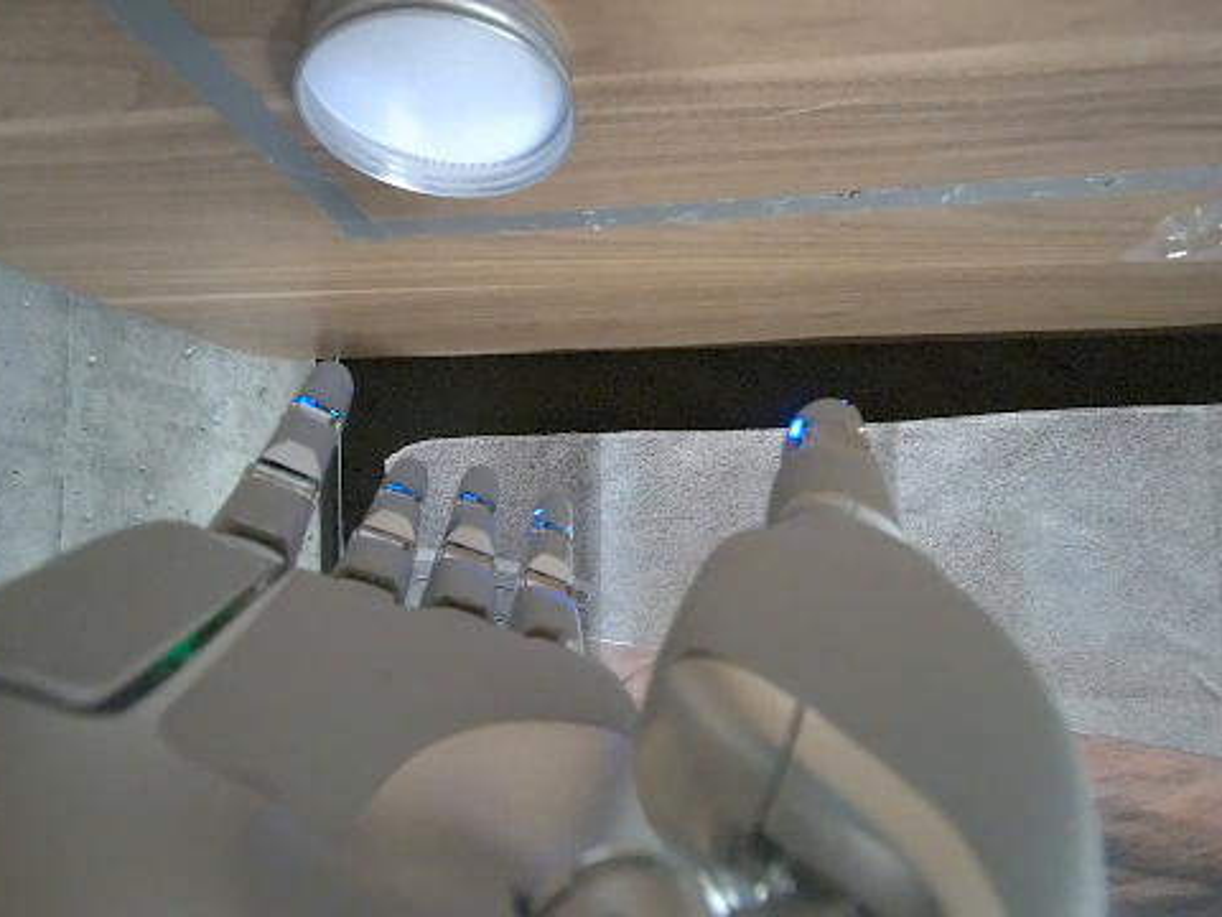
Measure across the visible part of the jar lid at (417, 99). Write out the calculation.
Real span ≈ 8.5 cm
Edge pixels: (294, 99), (571, 99)
Span in the image = 571 − 294 = 277 px
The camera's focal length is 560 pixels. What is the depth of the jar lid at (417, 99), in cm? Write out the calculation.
Depth = focal length × real span / span in the image = 560 × 8.5 / 277 = 17.2 cm
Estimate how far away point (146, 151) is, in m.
0.215
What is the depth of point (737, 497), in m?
0.454
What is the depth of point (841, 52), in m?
0.166
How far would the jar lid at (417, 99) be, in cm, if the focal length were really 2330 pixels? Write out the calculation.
Depth = focal length × real span / span in the image = 2330 × 8.5 / 277 = 71.5 cm
